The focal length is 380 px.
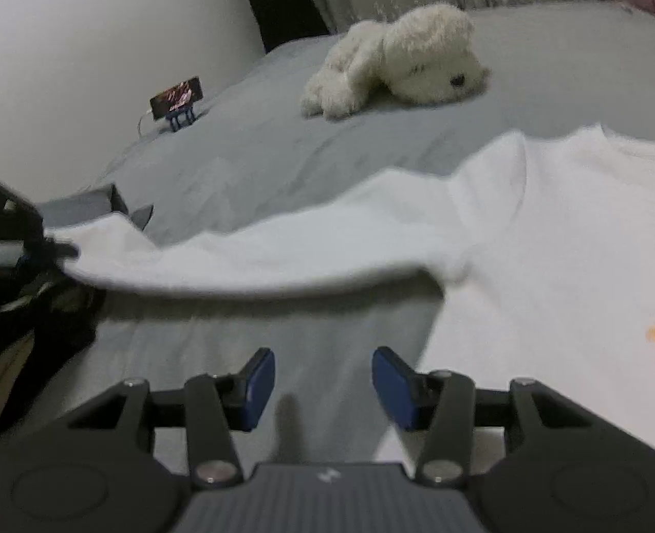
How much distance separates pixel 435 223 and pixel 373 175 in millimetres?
104

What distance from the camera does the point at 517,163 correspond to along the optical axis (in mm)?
227

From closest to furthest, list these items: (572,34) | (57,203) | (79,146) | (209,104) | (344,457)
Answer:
(344,457), (57,203), (572,34), (209,104), (79,146)

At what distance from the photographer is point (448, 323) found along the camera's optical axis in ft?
0.561

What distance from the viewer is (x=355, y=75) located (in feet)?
1.414

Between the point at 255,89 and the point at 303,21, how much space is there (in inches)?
69.09

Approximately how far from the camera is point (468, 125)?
1.110 feet

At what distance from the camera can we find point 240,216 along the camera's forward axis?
0.346 m

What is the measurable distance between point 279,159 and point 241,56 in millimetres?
2111

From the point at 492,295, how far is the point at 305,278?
0.110m

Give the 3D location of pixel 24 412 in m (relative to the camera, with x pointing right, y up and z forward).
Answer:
(-0.266, -0.128, 0.236)

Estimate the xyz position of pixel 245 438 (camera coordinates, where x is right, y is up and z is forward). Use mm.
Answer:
(-40, -82, 167)

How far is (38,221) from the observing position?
240 mm

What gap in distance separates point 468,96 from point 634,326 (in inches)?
13.95

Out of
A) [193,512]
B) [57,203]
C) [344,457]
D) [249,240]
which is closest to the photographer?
[193,512]

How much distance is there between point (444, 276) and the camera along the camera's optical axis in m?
0.190

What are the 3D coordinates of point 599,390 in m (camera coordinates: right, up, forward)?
(0.109, -0.049, 0.117)

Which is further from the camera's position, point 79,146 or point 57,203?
point 79,146

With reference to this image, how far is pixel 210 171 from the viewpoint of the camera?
0.494 meters

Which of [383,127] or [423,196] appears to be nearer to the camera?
[423,196]

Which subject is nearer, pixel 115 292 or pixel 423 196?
pixel 423 196

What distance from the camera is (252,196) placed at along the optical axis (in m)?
0.372

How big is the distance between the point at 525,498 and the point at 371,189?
256 mm
